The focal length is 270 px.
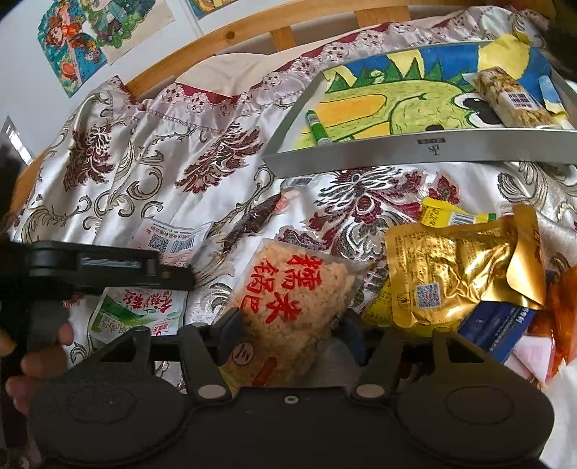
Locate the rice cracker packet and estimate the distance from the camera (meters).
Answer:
(289, 292), 0.160 meters

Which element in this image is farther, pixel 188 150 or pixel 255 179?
pixel 188 150

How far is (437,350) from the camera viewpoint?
0.071 meters

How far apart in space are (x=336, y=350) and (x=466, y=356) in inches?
3.57

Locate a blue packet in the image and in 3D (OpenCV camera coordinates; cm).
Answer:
[494,325], at (10.5, 4.0, 10.8)

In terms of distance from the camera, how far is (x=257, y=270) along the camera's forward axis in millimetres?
181

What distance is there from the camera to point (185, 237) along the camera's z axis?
274 millimetres

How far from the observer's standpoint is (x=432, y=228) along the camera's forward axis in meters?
0.139

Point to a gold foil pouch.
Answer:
(458, 271)

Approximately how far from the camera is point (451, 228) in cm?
13.6

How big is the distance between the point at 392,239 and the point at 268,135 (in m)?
0.283

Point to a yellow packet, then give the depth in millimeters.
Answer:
[447, 215], 161 millimeters

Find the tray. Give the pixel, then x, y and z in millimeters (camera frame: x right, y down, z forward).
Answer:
(426,153), at (113, -81, 199)

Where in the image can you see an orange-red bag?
(563,318)

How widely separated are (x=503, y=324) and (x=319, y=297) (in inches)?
4.21

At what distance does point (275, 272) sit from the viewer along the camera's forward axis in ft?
0.566

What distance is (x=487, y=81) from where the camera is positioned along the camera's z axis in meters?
0.186

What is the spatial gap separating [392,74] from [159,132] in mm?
428

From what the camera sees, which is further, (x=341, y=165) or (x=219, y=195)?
(x=219, y=195)

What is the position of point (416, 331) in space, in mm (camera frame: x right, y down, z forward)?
(62, 41, 120)

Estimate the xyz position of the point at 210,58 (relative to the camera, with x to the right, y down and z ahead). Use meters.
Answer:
(-0.186, -0.434, 0.481)

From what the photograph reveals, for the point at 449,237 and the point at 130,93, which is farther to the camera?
the point at 130,93

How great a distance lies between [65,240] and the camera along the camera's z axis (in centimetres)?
31.1
